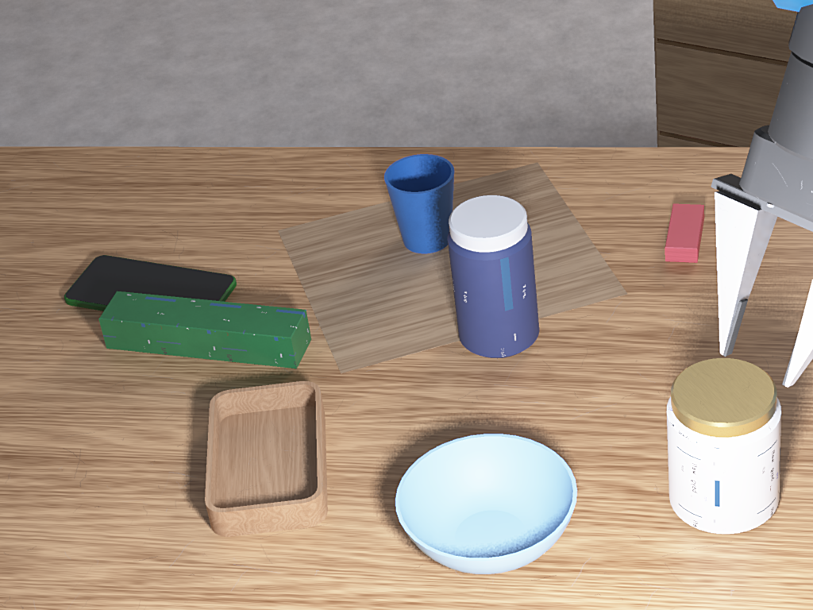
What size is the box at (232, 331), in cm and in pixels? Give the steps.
Physical size ≈ 19.8 cm
Edges: (98, 318), (310, 340)
Size in pixels = √((310 - 98)² + (340 - 318)²) = 213 px
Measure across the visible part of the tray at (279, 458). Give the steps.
Physical size ≈ 10.1 cm
Edges: (207, 460), (325, 457)
Size in pixels = √((325 - 207)² + (460 - 457)²) = 118 px
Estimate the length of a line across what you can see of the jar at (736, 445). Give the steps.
Physical size ≈ 8.5 cm
Edges: (668, 445), (780, 445)
Size in pixels = 780 - 668 = 112 px
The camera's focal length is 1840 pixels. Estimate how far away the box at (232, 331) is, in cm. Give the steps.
Depth = focal length × physical size / size in pixels = 1840 × 19.8 / 213 = 171.0 cm
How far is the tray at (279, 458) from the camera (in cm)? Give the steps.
Depth = focal length × physical size / size in pixels = 1840 × 10.1 / 118 = 157.5 cm
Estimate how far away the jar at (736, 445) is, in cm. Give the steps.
Depth = focal length × physical size / size in pixels = 1840 × 8.5 / 112 = 139.6 cm
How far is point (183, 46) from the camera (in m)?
3.682
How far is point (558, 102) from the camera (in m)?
3.366
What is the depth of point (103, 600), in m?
1.467
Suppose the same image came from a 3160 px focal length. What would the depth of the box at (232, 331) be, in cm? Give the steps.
Depth = focal length × physical size / size in pixels = 3160 × 19.8 / 213 = 293.7 cm
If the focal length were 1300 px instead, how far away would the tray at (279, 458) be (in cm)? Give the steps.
Depth = focal length × physical size / size in pixels = 1300 × 10.1 / 118 = 111.3 cm
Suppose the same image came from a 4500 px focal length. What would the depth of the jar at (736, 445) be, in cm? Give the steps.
Depth = focal length × physical size / size in pixels = 4500 × 8.5 / 112 = 341.5 cm
